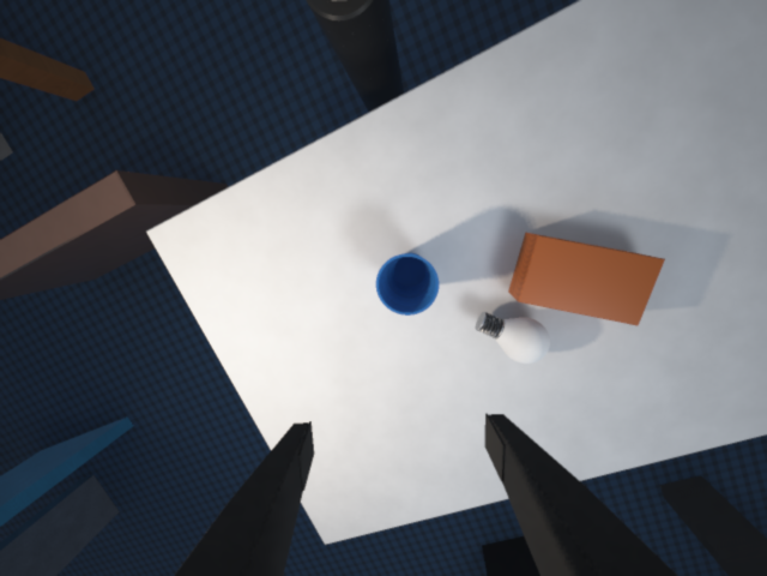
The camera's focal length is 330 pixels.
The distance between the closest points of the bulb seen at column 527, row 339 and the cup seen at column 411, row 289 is 0.074 meters.
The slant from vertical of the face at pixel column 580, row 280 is 90°.
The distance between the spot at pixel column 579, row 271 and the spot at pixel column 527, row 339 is 0.091 meters.
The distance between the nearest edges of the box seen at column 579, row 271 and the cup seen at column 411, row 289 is 0.097 meters.
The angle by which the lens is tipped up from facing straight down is 15°.
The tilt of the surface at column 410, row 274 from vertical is 90°.
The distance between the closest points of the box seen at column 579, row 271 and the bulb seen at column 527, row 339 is 0.021 meters.
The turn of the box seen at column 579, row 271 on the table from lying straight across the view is 10°.
